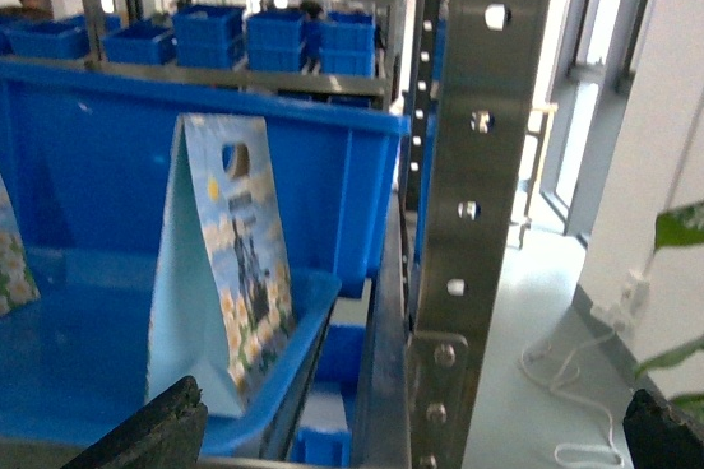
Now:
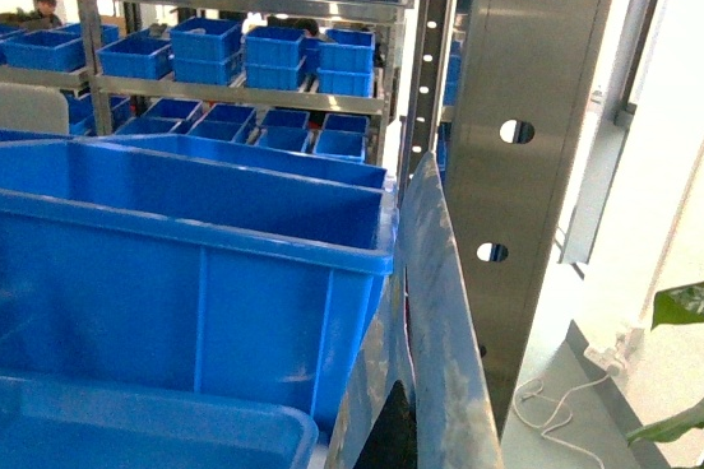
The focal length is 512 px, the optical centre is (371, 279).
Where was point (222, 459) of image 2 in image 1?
hidden
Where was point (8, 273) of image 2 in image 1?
[51, 147]
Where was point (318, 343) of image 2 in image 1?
[338, 205]
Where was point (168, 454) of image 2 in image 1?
hidden
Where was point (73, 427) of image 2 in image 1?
[113, 291]
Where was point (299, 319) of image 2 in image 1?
[320, 181]
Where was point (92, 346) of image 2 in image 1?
[129, 217]
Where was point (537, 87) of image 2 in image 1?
out of view
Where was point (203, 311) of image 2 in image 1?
hidden
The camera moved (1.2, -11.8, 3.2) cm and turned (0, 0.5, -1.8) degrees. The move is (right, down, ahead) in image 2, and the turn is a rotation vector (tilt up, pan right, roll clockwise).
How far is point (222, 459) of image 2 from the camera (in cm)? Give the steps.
In image 1: hidden, so can't triangulate
Estimated depth ≈ 39.6 cm
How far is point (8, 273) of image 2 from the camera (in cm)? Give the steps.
In image 1: (51, 147)
Lens distortion: small
Corrected for the turn = (51, 147) rotated by (0, -0.5, 1.8) degrees = (49, 136)
Disparity in y = 136 - 273 = -137 px
Pixels from centre = 136 - 279 = -143 px
Depth = (focal length · move down - pixels from centre · move ahead) / disparity = (512 · (-11.8) - (-143) · 3.2) / (-137) = (-6041.6 - (-457.6)) / (-137) = -5584 / (-137) = 40.8 cm
